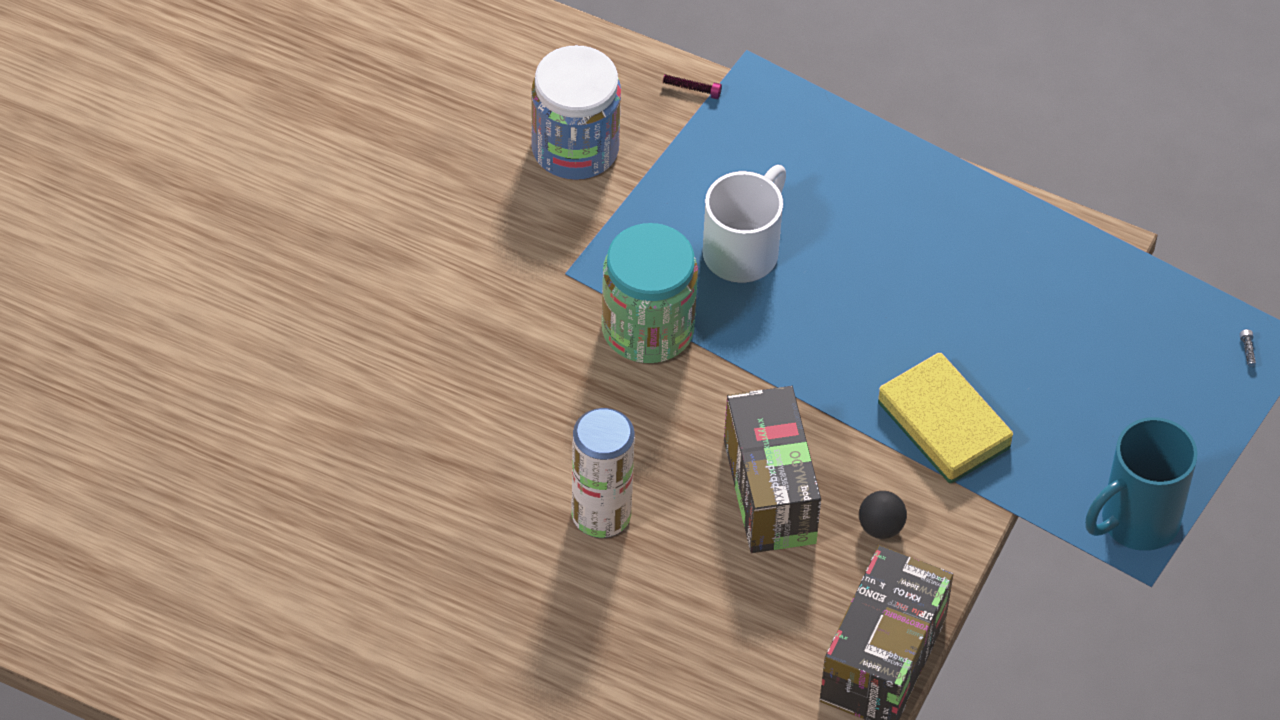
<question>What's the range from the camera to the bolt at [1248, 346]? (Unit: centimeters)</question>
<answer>369 centimeters</answer>
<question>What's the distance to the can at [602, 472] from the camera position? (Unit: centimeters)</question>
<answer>347 centimeters</answer>
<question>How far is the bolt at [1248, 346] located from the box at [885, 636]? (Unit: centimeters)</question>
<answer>50 centimeters</answer>
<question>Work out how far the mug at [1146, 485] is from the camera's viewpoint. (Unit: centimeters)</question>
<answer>349 centimeters</answer>
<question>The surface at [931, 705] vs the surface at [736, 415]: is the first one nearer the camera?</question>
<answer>no</answer>
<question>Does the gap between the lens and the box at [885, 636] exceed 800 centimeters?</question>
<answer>no</answer>
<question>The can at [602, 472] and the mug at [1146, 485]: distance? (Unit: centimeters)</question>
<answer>47 centimeters</answer>
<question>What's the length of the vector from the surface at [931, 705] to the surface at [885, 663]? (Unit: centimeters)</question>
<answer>116 centimeters</answer>
